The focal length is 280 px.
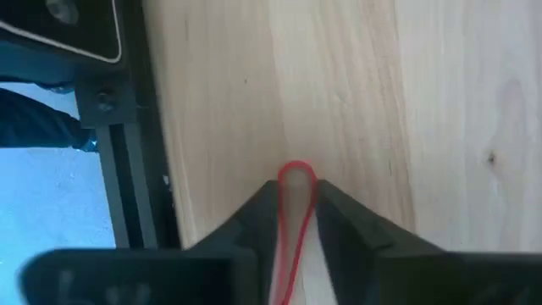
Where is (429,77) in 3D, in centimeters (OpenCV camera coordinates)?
(4.6, -2.2, 7.9)

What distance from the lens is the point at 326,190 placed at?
83mm

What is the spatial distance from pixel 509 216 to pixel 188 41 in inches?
4.22

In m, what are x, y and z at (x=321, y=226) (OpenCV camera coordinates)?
(0.016, 0.024, 0.088)

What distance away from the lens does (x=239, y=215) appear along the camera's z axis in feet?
0.246

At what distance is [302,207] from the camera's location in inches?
3.48

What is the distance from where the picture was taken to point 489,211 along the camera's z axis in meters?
0.078

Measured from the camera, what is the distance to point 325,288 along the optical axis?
0.301 ft

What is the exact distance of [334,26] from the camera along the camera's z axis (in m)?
0.080

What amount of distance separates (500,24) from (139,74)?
10.4 centimetres

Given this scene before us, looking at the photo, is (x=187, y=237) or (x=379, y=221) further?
(x=187, y=237)

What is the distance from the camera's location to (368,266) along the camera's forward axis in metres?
0.062

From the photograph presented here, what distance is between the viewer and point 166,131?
8.9 centimetres

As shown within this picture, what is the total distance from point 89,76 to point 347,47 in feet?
0.249

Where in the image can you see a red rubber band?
(292, 224)
